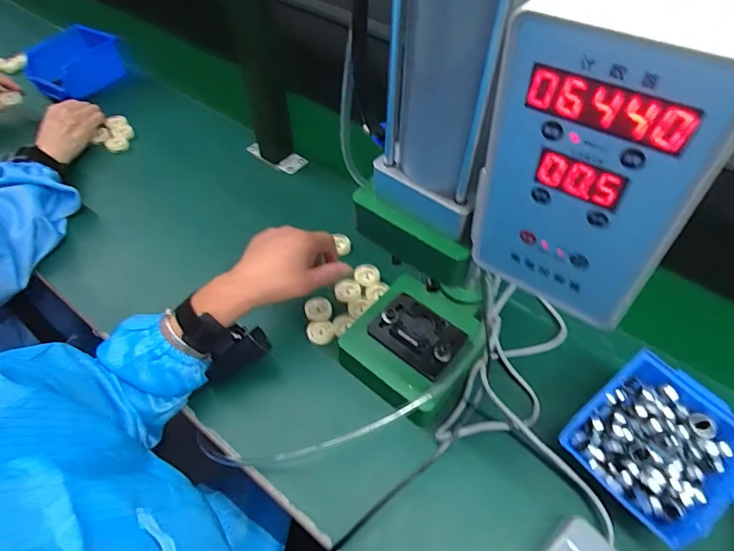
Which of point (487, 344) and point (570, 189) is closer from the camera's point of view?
point (570, 189)

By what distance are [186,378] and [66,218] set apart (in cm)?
34.8

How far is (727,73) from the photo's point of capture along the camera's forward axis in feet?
0.485

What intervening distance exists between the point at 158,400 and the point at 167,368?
38 mm

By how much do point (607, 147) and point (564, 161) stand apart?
0.068 ft

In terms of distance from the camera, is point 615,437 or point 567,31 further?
point 615,437

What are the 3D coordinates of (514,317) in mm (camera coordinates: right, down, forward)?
(181, 51, 571)

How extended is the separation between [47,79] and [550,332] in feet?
2.964

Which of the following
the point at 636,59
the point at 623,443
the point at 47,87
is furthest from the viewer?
the point at 47,87

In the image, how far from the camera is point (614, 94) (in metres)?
0.178

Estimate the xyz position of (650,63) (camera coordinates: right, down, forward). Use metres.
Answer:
(0.098, -0.073, 0.161)

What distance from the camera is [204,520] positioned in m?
0.348

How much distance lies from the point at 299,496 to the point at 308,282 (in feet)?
0.732

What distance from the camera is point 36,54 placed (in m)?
0.798

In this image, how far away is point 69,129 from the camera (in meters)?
0.685

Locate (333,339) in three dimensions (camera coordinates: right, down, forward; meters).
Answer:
(-0.040, 0.075, 0.553)

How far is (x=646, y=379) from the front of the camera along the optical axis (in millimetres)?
483

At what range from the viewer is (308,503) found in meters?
0.485

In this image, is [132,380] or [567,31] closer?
[567,31]

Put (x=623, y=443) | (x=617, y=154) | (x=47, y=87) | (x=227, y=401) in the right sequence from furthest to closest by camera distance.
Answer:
(x=47, y=87), (x=227, y=401), (x=623, y=443), (x=617, y=154)

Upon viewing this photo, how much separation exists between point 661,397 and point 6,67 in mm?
1136

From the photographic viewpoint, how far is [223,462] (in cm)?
48.4

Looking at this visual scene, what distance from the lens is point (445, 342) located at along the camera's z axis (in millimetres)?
491
